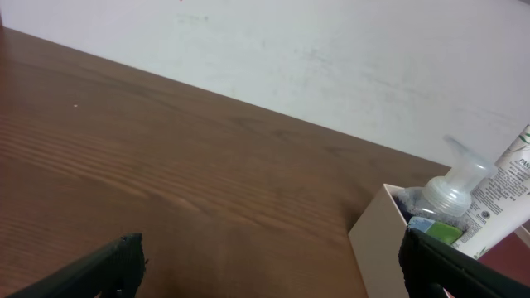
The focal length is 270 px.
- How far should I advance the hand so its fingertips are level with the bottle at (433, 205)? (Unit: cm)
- about 14.6 centimetres
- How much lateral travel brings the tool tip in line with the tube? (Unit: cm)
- 23.8 centimetres right
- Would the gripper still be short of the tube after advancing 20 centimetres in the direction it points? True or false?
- false
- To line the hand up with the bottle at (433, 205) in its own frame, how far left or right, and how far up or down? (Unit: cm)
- 16.8 centimetres right, 9.7 centimetres down
